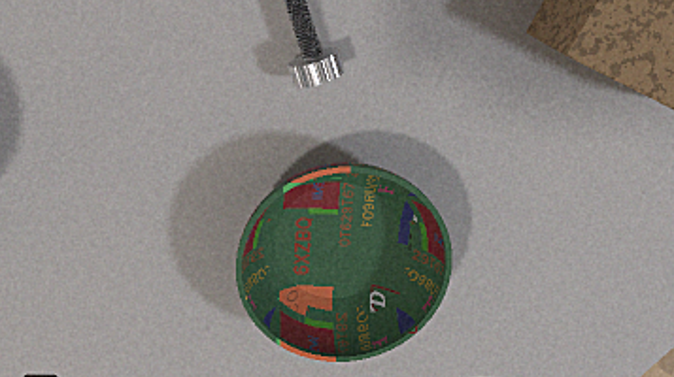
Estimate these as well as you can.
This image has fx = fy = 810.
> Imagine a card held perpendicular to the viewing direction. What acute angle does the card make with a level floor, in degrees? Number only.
22
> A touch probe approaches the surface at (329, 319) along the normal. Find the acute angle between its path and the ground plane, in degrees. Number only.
40
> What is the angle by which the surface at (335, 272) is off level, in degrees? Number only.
0
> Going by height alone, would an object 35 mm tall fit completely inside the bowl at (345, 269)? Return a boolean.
false
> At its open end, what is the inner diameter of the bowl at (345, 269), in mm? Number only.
76
